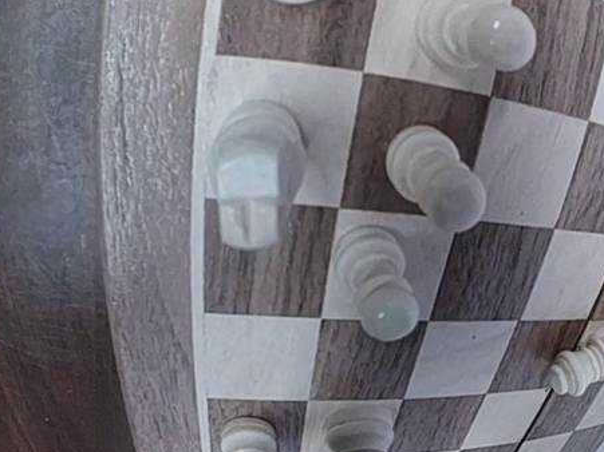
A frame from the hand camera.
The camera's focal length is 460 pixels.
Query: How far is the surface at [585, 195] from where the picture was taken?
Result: 0.105 metres
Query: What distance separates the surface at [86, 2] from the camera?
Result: 0.097 metres
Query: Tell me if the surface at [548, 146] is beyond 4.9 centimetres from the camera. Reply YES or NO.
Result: YES
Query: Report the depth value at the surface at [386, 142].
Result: 0.095 metres
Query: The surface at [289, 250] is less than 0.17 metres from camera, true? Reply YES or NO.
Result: YES
